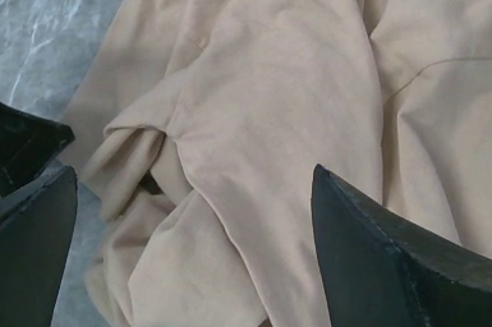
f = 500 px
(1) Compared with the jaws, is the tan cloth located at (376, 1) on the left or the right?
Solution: Right
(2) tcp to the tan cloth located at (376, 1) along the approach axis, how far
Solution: 6.2 inches
